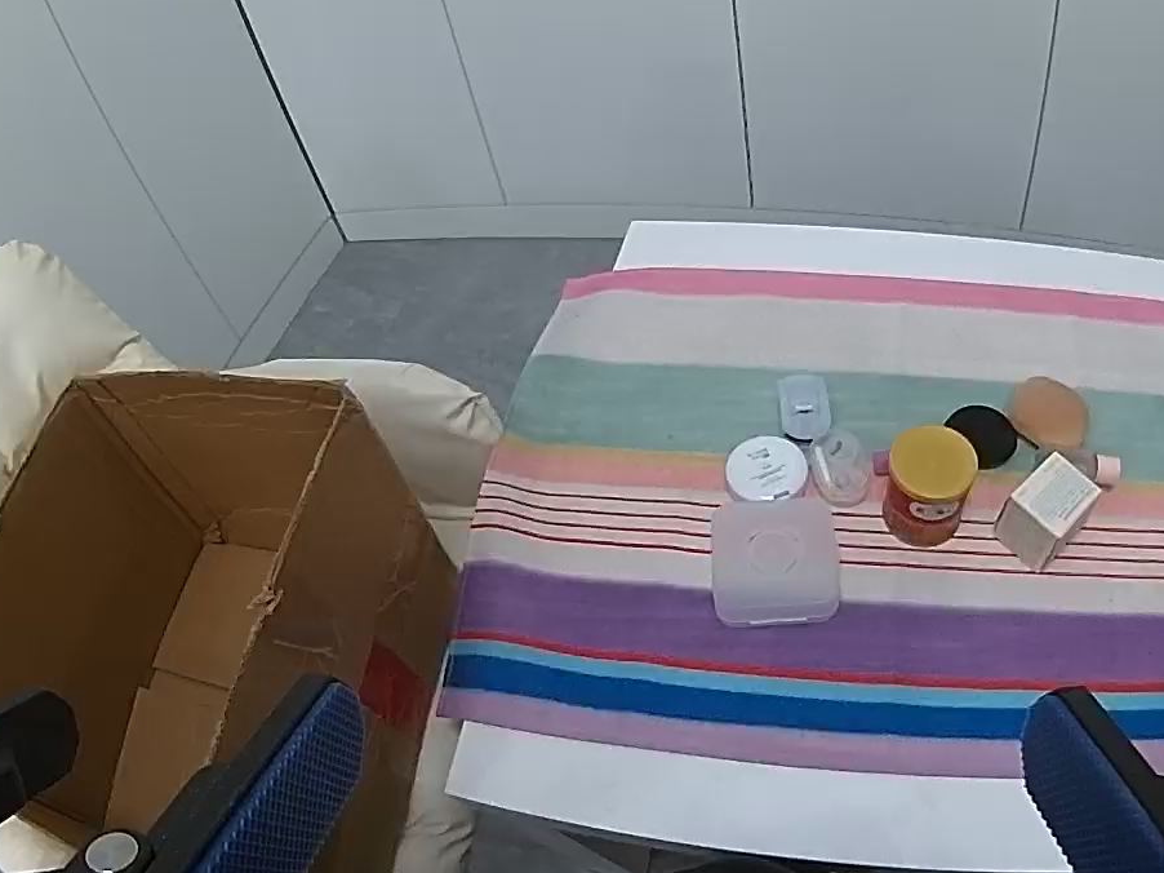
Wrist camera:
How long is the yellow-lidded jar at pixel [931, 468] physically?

7.9 centimetres.

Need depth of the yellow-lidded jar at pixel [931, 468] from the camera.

47.5 centimetres.

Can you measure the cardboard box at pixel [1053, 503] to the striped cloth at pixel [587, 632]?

30.8 centimetres.

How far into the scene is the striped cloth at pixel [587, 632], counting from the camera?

50.2 centimetres.

